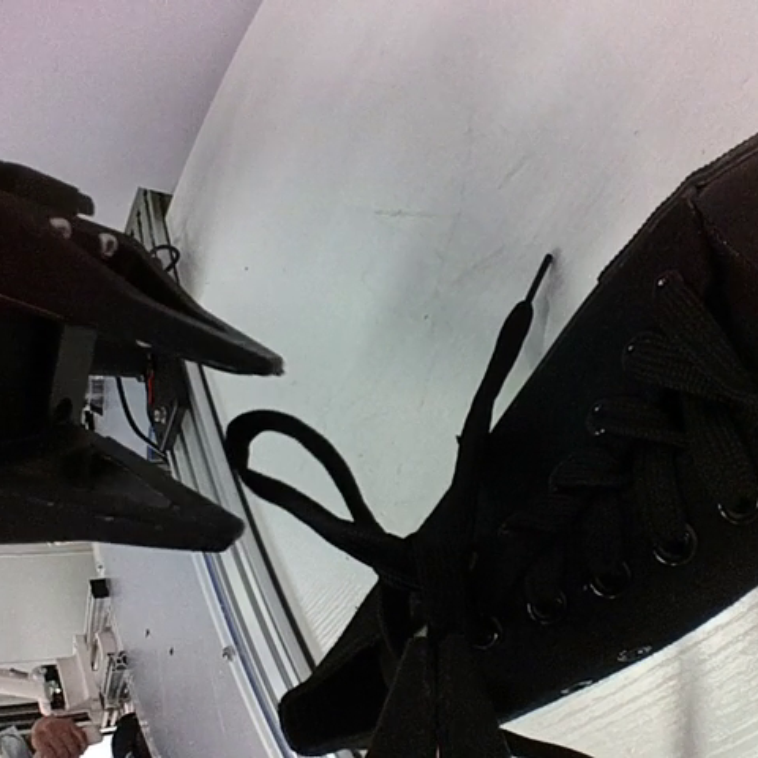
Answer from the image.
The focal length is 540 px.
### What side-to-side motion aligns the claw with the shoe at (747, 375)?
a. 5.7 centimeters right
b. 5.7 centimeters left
a

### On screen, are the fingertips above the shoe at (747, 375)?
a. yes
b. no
b

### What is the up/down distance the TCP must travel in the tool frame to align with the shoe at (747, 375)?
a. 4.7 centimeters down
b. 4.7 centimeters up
b

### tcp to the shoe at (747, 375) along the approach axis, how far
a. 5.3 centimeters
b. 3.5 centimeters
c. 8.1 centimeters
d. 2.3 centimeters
d

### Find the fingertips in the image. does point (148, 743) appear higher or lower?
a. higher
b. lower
b

